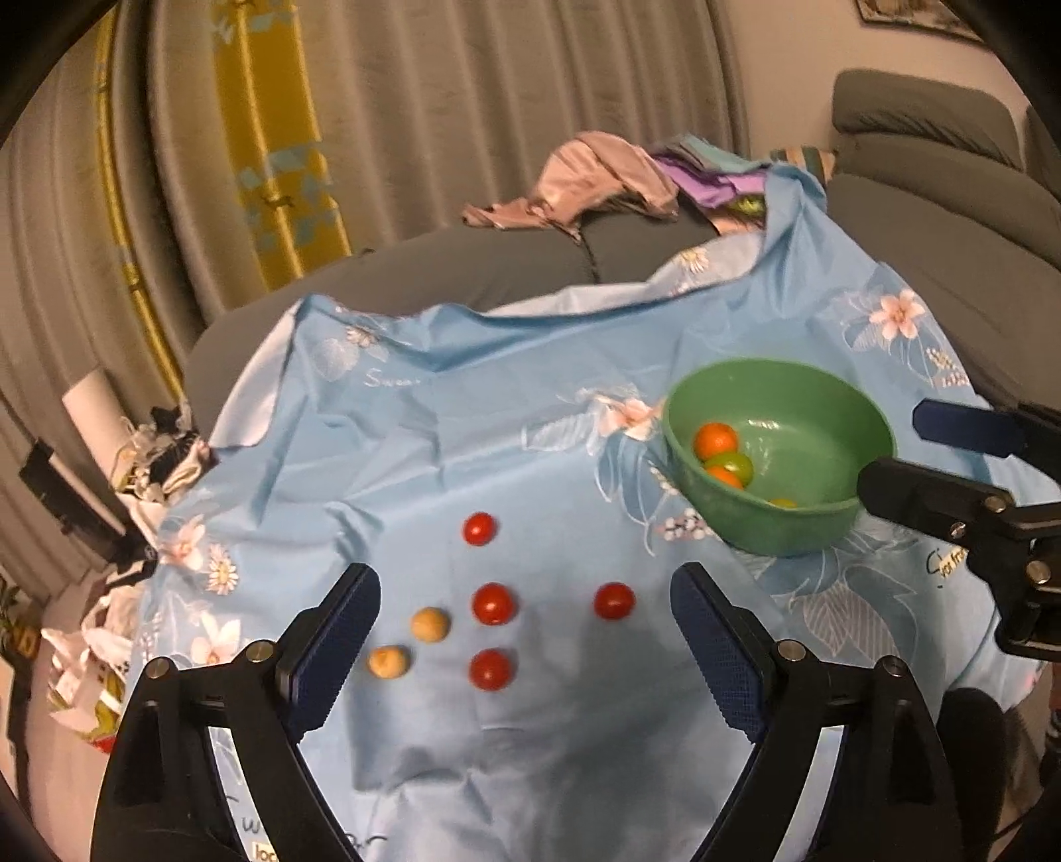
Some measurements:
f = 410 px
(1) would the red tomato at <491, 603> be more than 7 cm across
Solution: No
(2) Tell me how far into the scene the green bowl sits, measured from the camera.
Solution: 34.3 cm
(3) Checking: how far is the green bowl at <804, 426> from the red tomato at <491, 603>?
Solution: 33.8 cm
